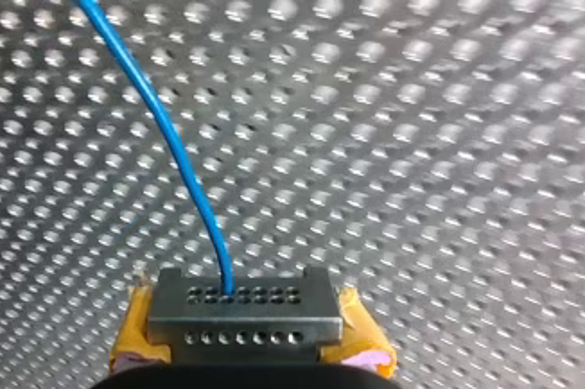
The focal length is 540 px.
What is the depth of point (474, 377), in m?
0.35
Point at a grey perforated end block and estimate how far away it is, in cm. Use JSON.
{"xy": [270, 323], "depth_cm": 11.3}
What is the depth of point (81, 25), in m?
0.27
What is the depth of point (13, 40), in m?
0.28
